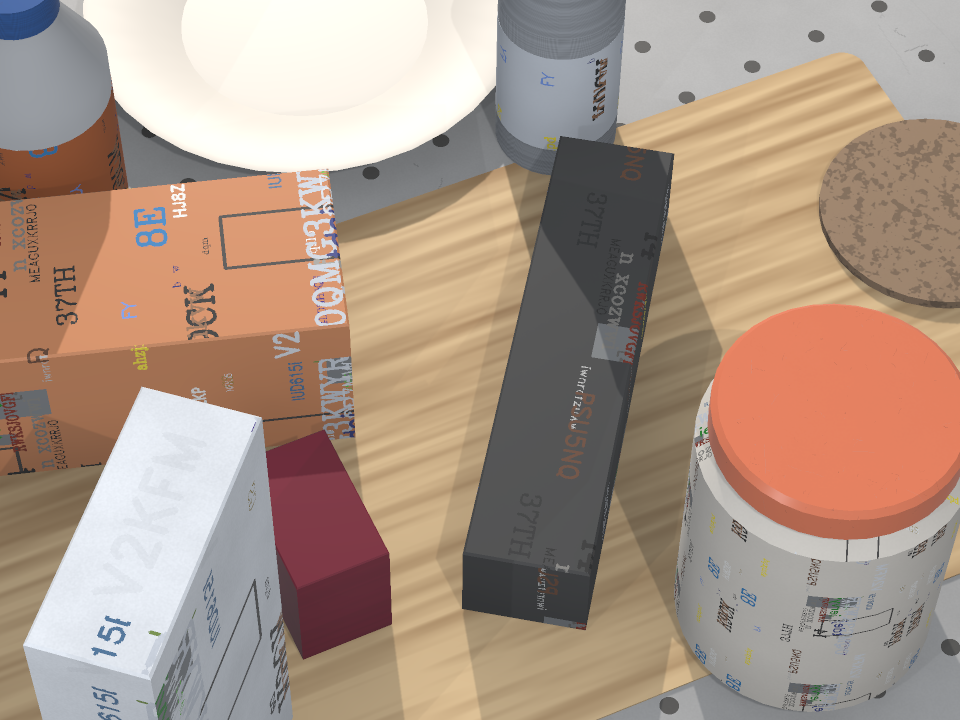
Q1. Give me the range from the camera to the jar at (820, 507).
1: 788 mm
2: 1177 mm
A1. 1

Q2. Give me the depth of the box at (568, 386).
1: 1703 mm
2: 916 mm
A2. 2

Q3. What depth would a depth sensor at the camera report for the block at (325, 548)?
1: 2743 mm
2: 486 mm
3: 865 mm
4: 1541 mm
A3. 3

